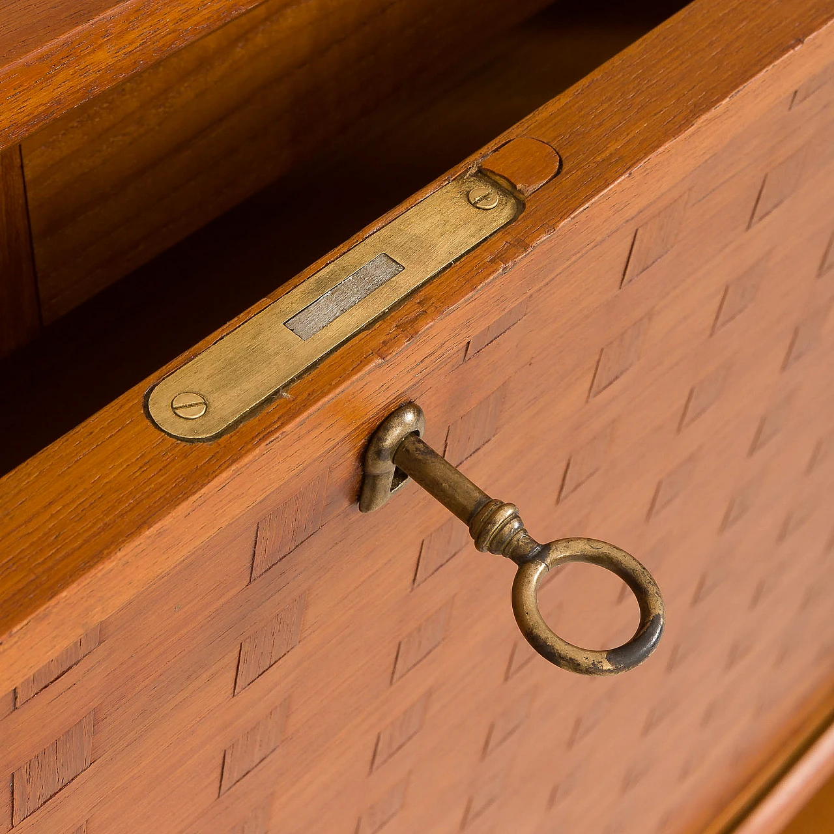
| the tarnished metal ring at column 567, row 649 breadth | 0.9 inches |
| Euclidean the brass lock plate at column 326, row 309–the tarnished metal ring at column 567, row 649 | 2.3 inches |
